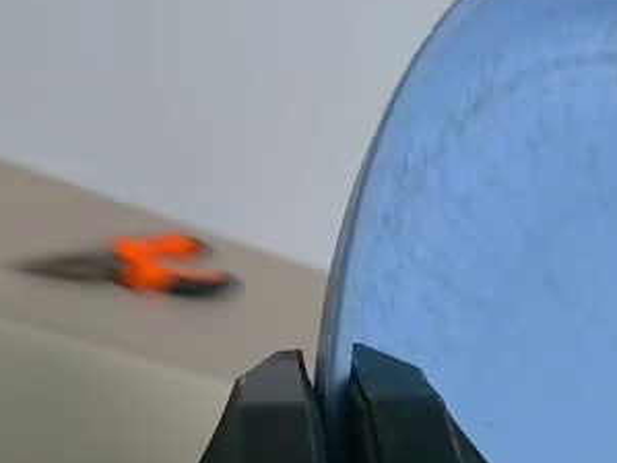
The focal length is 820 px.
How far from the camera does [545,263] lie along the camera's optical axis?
0.15 meters

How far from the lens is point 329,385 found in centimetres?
8.7

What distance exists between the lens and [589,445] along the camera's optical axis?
136mm

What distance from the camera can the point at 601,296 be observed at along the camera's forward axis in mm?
149

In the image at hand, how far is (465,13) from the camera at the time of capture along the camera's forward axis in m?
0.14

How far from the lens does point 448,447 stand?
7.4cm

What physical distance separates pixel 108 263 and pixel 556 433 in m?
0.42

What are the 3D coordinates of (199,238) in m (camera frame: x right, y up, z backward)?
(-0.085, -0.006, -0.631)

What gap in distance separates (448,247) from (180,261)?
437mm

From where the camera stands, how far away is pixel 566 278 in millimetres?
147

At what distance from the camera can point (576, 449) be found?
0.440 ft

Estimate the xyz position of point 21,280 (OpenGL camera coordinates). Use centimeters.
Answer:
(-16.3, -2.7, -45.3)

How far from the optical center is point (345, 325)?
95mm

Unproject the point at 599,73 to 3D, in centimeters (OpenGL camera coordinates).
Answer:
(5.7, 3.1, -16.9)

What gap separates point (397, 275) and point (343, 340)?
36 millimetres
